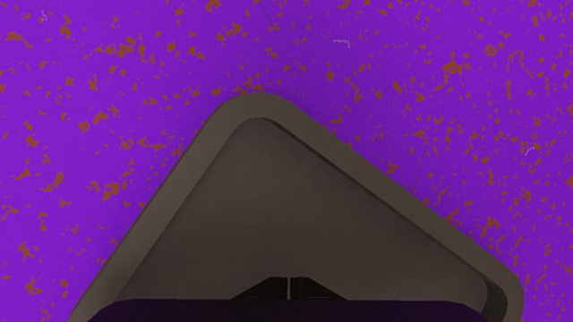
1. Robot, how far up or down in your own frame do you need to shift to line up with the tray at (292, 224)? Give it in metres. Return JSON. Positive means down.
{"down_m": -0.025}
2. lateral delta fingertips to the spot at (494, 146)
Give it in metres. Return JSON. Use signs: + is right.
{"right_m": 0.083}
3. If we only count the gripper's forward direction, how far is the tray at (292, 224) from the fingertips? Give it in metres. Return JSON.
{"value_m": 0.007}
4. To point directly at the spot at (543, 131), which way does the arm need to shift in the wrist camera view, upward or downward? Return JSON.
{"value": "up"}
